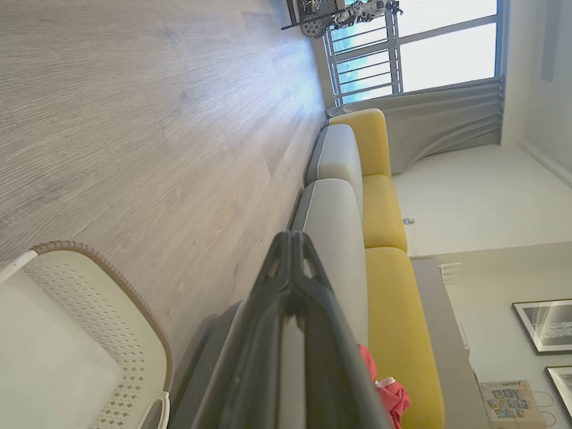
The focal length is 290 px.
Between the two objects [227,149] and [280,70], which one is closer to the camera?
[227,149]

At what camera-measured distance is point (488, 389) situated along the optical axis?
61.60 inches

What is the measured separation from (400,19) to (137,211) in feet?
12.256

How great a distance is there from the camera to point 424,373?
1310 mm

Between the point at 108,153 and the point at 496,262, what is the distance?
8.889 ft

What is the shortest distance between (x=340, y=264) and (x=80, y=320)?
933 millimetres

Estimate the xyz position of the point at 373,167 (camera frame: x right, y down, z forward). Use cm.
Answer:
(92.8, -50.0, 303.4)

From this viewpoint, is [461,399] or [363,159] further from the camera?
[363,159]

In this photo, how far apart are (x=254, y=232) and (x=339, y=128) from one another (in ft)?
6.114

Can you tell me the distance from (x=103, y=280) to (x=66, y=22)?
495 millimetres

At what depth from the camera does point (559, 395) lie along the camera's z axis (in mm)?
1559

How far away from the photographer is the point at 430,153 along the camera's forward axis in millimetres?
3598

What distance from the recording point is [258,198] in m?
1.278

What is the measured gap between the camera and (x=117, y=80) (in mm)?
630

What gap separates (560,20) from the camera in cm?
251.0

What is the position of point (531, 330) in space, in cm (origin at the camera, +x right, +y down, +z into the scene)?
(169.5, 81.1, 190.7)

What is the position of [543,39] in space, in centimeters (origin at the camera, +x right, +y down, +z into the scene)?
(271.7, -185.2, 277.4)

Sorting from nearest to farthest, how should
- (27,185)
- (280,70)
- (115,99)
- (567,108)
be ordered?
1. (27,185)
2. (115,99)
3. (280,70)
4. (567,108)

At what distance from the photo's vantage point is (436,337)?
171.5 cm

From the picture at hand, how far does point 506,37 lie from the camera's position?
288.5 cm

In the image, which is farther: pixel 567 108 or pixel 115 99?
pixel 567 108

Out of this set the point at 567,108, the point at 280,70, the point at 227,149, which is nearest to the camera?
the point at 227,149

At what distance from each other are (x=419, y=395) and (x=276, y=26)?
225.5 cm
